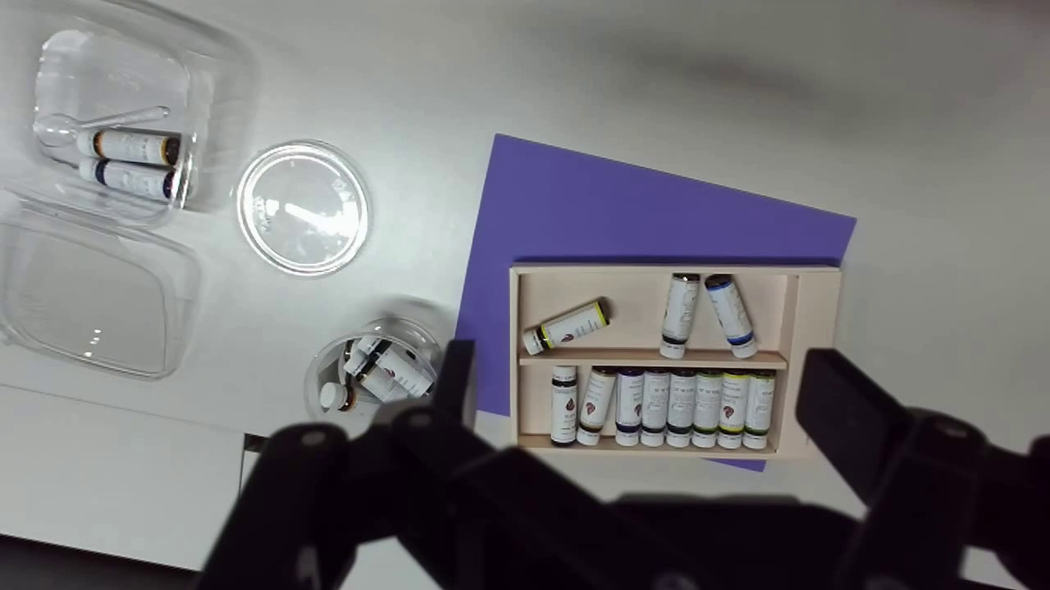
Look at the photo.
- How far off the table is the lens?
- The camera is at 540 mm.
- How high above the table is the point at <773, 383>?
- It's 24 mm up.
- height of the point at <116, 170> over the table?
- Its height is 15 mm.
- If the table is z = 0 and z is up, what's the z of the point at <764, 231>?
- It's 0 mm up.
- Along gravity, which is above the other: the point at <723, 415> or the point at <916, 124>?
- The point at <723, 415> is higher.
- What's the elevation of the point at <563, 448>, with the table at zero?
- It's 26 mm up.
